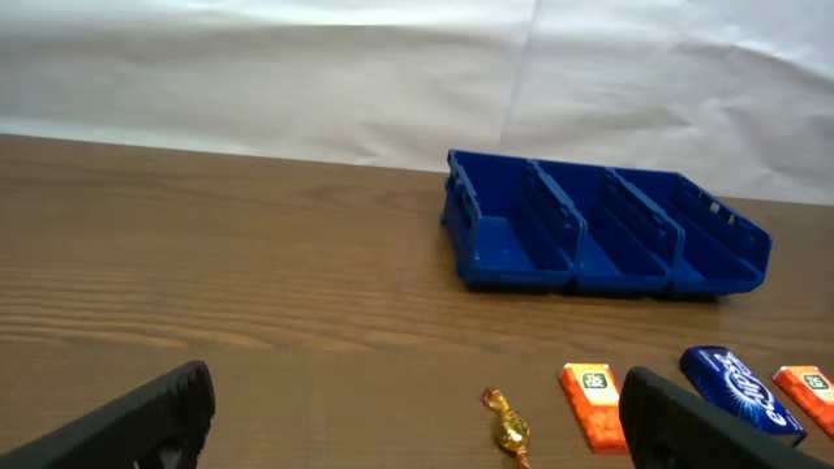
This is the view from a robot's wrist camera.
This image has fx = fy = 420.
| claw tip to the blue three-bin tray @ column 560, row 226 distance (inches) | 13 |
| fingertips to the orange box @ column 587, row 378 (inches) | 10 |
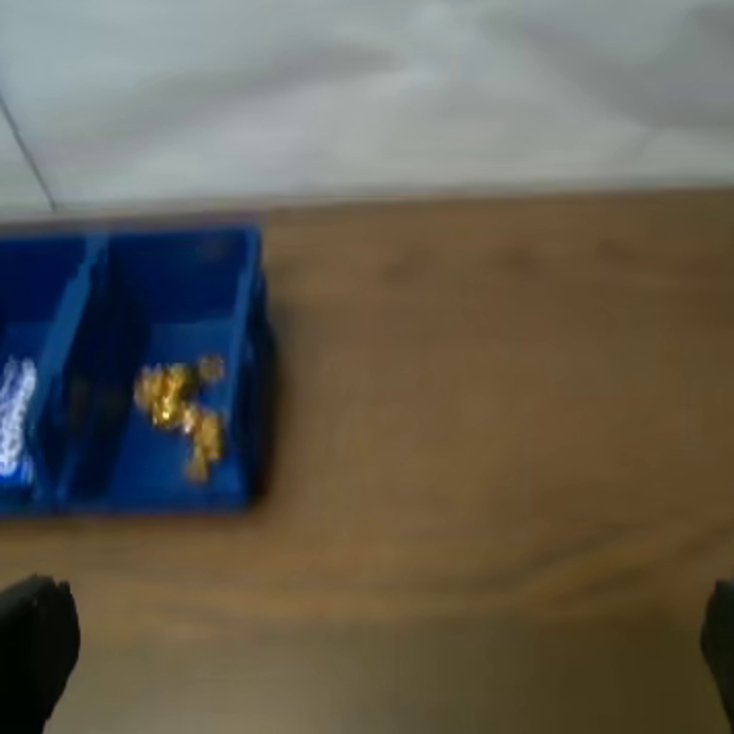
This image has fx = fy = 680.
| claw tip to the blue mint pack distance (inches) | 12 |
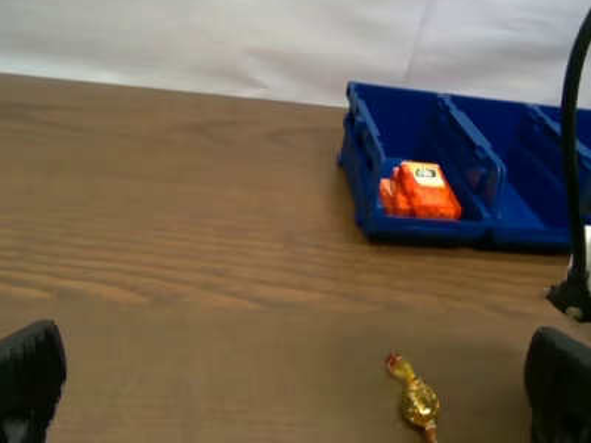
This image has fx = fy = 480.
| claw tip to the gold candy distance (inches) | 8 |
